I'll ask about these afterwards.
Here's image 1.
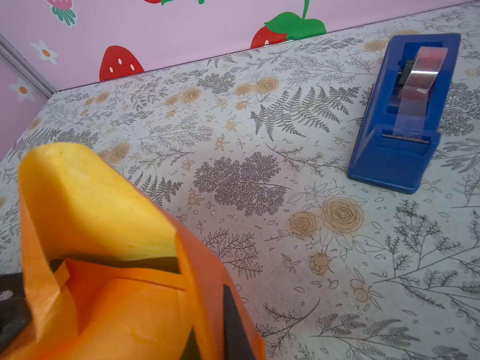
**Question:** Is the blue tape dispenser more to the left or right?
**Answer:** Right

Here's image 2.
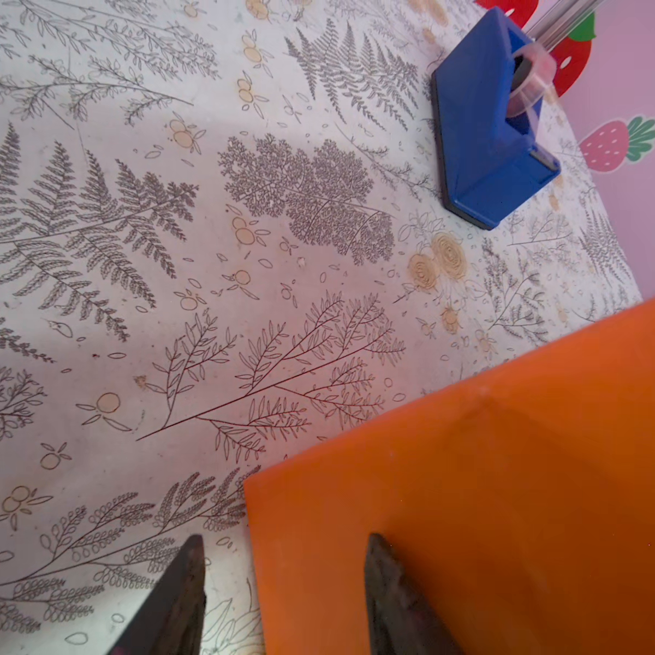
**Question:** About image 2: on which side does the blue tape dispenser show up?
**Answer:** Right

